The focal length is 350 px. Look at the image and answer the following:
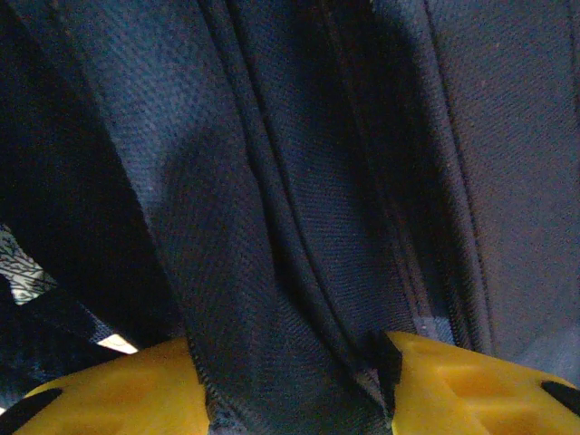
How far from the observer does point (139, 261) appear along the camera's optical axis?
0.081 m

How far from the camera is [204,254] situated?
0.064 metres

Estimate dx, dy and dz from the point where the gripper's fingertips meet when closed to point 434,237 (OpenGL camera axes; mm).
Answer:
(36, 29, -1)

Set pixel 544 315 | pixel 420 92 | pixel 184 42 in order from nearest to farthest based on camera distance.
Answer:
pixel 184 42 < pixel 420 92 < pixel 544 315

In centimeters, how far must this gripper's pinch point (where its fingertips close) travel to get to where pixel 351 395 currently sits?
2.0

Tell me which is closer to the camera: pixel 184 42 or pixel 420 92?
pixel 184 42

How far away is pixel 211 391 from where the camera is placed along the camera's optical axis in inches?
2.84

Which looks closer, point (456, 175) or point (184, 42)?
point (184, 42)

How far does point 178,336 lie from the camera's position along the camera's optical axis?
0.296 feet

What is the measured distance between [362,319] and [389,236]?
0.076 feet

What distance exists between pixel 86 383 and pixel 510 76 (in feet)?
0.358

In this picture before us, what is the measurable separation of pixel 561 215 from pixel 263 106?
8.9 cm

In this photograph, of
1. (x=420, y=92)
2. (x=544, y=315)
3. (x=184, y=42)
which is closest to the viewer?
(x=184, y=42)

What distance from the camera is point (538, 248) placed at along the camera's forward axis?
0.100m

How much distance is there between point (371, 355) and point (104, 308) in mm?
69

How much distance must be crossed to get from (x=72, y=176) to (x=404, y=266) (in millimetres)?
84

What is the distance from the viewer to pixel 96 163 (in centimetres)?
7.3

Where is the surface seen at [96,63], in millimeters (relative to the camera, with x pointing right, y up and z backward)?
(-29, 23, -52)

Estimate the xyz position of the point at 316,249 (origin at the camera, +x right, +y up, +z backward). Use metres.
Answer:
(0.005, -0.007, -0.081)

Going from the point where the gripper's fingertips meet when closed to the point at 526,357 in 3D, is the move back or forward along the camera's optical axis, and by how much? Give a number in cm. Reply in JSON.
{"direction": "forward", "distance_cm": 2.1}

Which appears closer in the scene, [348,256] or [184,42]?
[184,42]

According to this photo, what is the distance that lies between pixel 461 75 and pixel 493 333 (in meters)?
0.076

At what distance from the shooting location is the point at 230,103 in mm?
60

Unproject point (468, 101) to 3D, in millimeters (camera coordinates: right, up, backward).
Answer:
(39, 26, -77)

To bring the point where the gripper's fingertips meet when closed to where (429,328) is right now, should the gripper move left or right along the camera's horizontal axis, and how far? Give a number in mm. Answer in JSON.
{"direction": "right", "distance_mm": 39}

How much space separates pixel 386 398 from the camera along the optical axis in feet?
0.292

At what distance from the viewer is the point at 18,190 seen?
7.5 cm
